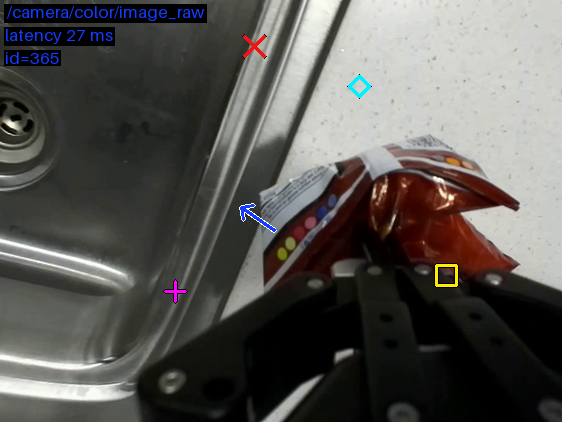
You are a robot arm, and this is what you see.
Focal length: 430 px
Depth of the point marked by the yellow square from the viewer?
12.0 centimetres.

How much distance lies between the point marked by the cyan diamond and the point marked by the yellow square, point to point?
21.1 centimetres.

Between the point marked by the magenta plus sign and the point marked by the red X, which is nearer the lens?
The point marked by the red X.

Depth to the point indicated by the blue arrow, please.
31.9 centimetres.

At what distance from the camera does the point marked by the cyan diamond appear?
30.1 centimetres.

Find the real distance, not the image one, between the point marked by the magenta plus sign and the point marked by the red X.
19.3 centimetres.

